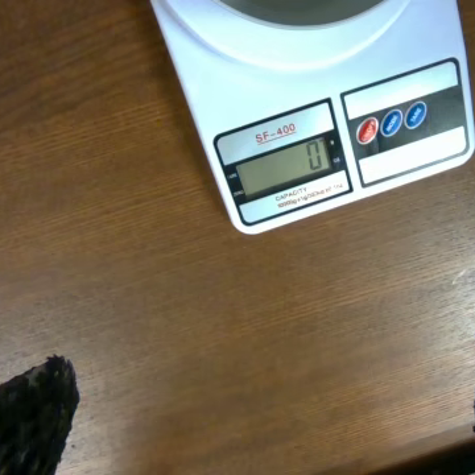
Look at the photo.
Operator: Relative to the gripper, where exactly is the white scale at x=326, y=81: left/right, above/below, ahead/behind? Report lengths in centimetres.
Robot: right: 2.3, up: 4.7, forward: 17.3
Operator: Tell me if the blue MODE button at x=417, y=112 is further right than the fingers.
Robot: yes
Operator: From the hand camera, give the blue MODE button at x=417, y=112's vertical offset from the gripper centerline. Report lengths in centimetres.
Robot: up: 2.9
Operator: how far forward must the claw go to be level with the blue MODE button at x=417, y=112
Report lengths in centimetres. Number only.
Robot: 17.8
